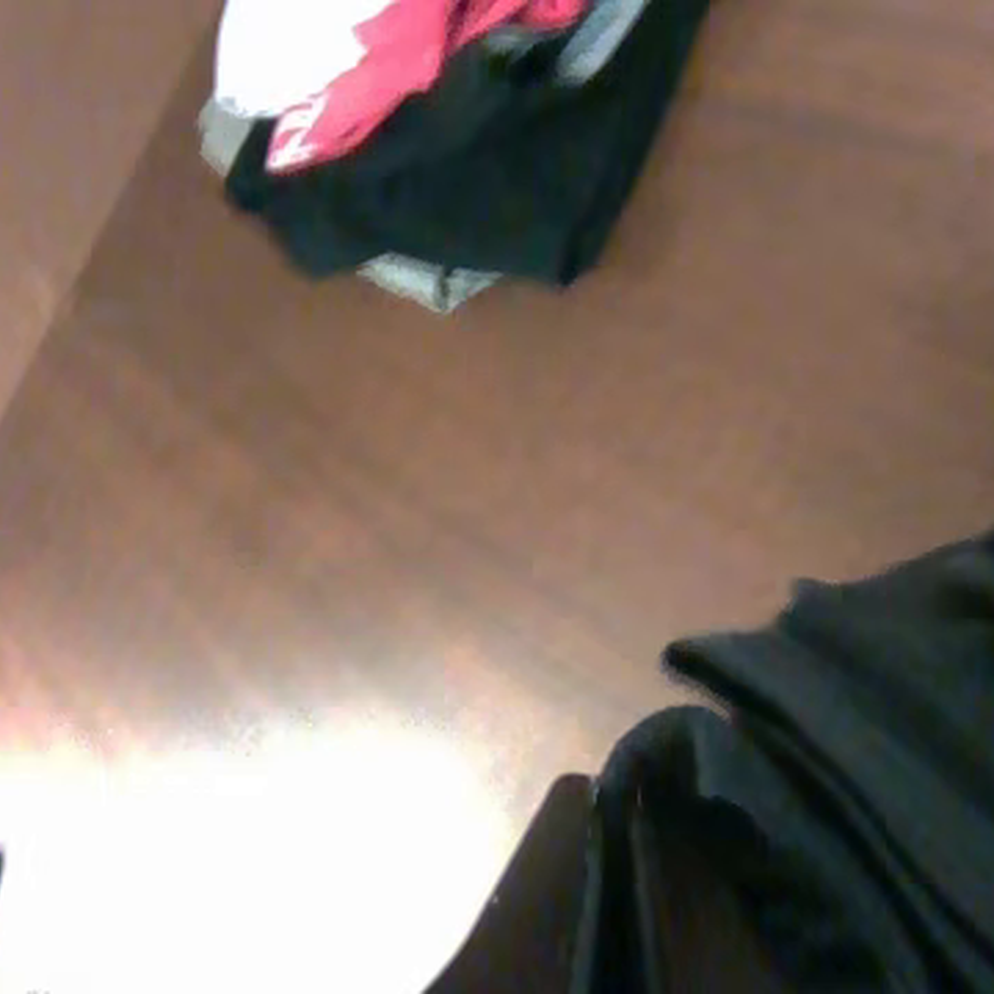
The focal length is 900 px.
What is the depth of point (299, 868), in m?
0.420
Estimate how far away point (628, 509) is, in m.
0.381
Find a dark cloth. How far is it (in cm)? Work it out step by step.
Location: (490, 178)
Opposite edges: (455, 52), (509, 272)
Apparent size = √((509 - 455)² + (272 - 52)²) = 227 px
True size ≈ 10.2 cm
Depth = focal length × true size / apparent size = 900 × 10.2 / 227 = 40.4 cm
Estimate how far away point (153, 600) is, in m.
0.530
